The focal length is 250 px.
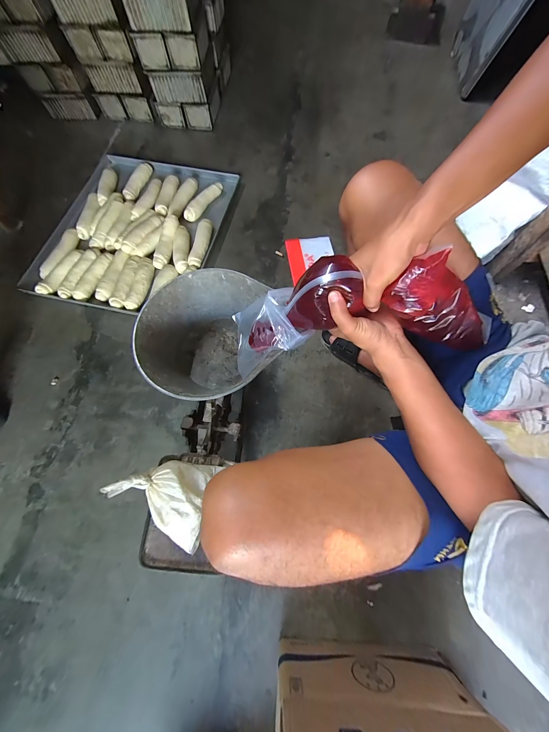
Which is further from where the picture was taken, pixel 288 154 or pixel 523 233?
pixel 288 154

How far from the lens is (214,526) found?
9.75 inches

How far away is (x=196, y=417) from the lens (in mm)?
529

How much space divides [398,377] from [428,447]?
0.097m

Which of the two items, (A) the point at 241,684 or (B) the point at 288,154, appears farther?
(B) the point at 288,154

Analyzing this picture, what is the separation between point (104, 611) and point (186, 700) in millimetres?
227

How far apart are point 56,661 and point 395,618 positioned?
0.685 meters

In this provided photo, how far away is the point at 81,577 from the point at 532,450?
0.821 m

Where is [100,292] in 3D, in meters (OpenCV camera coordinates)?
(-0.534, -0.227, 0.768)

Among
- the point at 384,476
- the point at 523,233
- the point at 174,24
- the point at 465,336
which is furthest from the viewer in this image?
the point at 174,24

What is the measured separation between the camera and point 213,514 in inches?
9.99

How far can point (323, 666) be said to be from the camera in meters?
0.441

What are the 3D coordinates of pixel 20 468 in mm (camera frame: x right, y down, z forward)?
(-639, 257, 628)

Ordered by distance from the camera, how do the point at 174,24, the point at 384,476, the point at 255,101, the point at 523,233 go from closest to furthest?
the point at 384,476, the point at 523,233, the point at 174,24, the point at 255,101

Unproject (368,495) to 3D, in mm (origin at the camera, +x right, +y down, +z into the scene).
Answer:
(103, 142, 274)

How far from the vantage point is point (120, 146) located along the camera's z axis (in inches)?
44.67

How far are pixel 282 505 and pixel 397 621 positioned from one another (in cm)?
52.7

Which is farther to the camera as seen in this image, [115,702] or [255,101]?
[255,101]

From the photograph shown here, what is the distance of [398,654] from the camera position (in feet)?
1.584

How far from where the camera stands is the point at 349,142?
43.00 inches

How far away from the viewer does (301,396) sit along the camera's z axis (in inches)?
26.94

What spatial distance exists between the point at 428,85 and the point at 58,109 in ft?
5.708

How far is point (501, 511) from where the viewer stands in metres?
0.263
